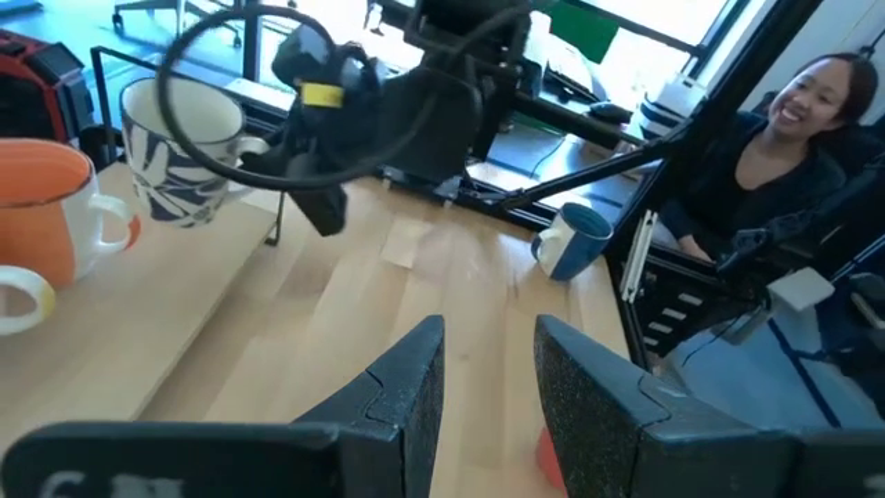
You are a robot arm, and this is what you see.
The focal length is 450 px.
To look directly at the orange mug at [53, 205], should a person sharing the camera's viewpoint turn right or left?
left

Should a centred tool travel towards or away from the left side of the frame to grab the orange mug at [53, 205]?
towards

